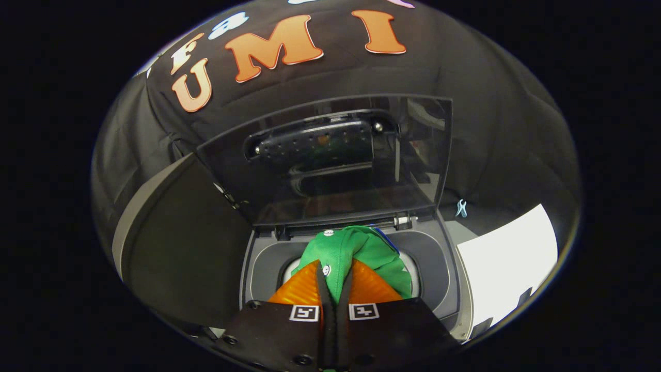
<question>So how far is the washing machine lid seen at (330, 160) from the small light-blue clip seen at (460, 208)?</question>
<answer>109.1 centimeters.</answer>
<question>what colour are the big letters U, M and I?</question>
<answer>They're orange.</answer>
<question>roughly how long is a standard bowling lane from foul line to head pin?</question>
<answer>It's about 18 metres, or 60 feet.</answer>
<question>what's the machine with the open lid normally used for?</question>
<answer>Washing clothes</answer>
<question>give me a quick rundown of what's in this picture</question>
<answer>A gripper with orange fingers holds green fabric over the opening of a dark machine with its lid up, with black cloth and colourful letters behind it.</answer>
